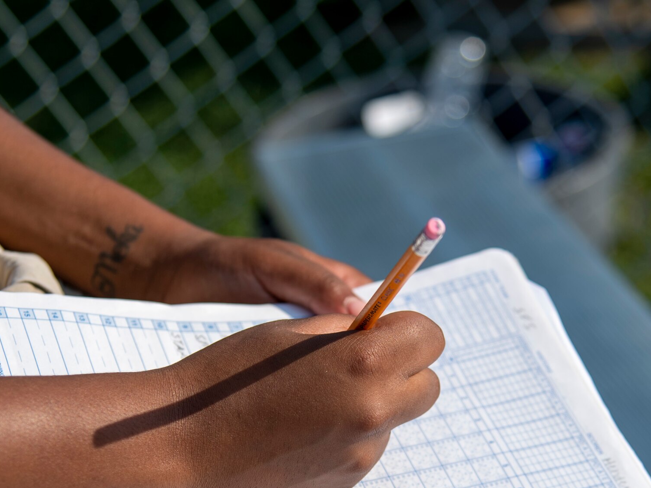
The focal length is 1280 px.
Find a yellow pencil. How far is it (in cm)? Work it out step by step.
Position in the image: (400, 274)
Edge pixels: (357, 329), (441, 220)
Size in pixels = sqrt((441 - 357)^2 + (329 - 220)^2) = 138 px
True size ≈ 5.7 cm
Distance from the camera = focal length * true size / size in pixels = 1280 * 5.7 / 138 = 52.9 cm
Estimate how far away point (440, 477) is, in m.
0.59
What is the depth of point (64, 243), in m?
0.66
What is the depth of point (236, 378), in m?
0.54
